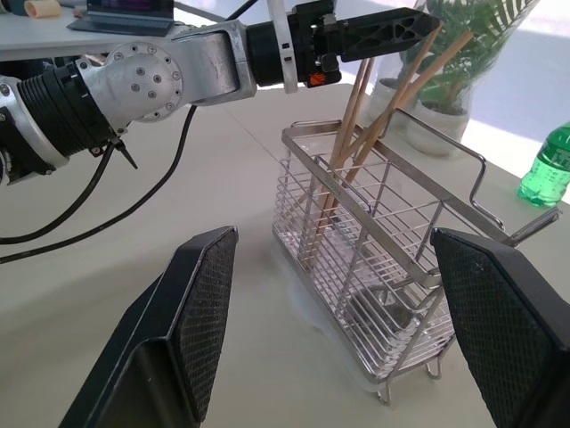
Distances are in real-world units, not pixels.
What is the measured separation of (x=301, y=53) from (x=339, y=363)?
254 mm

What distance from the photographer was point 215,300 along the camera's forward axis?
0.080 meters

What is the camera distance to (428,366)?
30.6 cm

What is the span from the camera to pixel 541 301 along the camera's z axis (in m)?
0.063

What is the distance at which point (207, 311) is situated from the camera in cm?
7.3

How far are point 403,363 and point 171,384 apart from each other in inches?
10.39

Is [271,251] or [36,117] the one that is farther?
[271,251]

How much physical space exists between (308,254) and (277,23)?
0.678ft

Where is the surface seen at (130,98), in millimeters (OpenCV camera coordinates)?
(-107, -82, 250)

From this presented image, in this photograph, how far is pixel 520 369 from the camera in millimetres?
63

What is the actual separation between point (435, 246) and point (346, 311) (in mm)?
217

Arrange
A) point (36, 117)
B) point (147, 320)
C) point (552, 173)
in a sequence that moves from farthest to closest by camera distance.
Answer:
point (552, 173), point (36, 117), point (147, 320)

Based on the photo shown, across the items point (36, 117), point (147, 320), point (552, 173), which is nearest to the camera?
point (147, 320)

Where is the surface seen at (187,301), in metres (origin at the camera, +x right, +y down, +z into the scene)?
(-0.017, 0.016, 0.065)

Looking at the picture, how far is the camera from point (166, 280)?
0.069 m

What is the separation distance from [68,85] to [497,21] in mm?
651

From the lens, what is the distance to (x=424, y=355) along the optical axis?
29.3cm

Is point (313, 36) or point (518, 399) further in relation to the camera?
point (313, 36)

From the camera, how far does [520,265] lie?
0.234 feet

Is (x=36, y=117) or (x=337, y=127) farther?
(x=337, y=127)

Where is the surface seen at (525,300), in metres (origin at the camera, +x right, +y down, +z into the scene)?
(0.044, 0.016, 0.063)

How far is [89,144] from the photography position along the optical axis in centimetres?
25.7

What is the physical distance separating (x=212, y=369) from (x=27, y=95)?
0.247 metres
